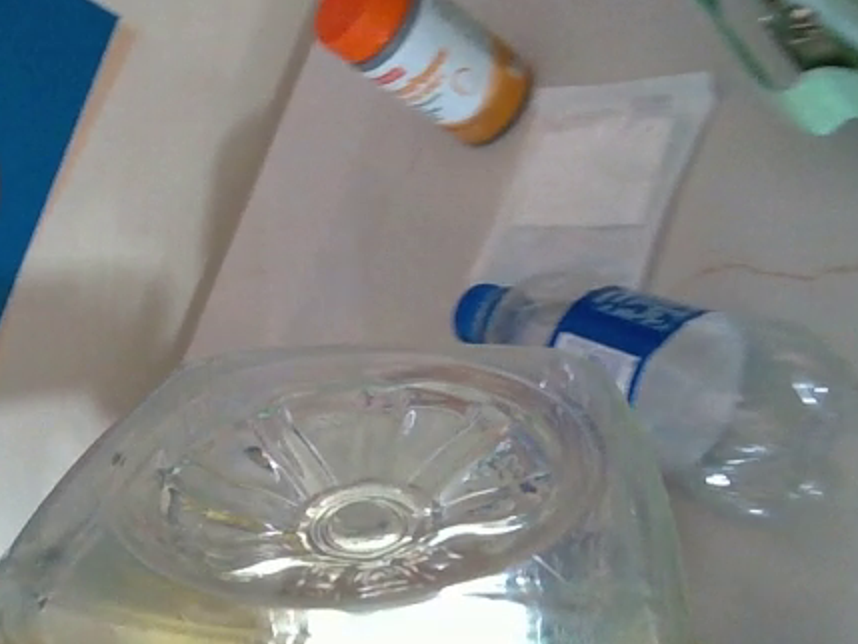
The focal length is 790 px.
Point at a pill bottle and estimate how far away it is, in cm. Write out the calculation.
Position in the image: (425, 45)
Edges: (389, 92), (459, 4)
Size in pixels = √((459 - 389)² + (92 - 4)²) = 112 px
True size ≈ 5.2 cm
Depth = focal length · true size / size in pixels = 790 · 5.2 / 112 = 36.7 cm
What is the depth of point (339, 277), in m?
0.50
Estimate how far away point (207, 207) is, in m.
0.68
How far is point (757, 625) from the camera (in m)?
0.25
